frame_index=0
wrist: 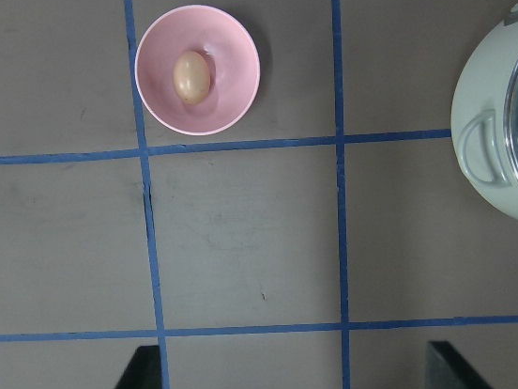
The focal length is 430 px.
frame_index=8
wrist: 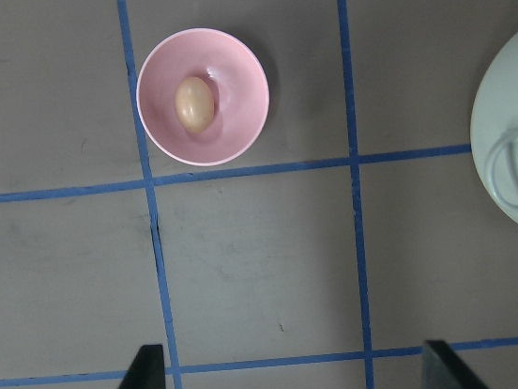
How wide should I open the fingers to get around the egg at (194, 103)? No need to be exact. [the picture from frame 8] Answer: 4cm
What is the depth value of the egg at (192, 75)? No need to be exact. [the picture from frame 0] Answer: 49cm
